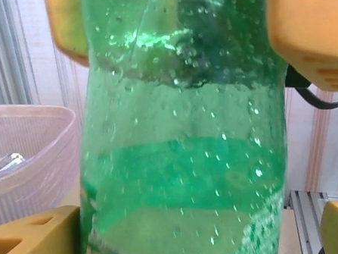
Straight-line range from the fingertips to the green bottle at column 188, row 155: 33 mm.
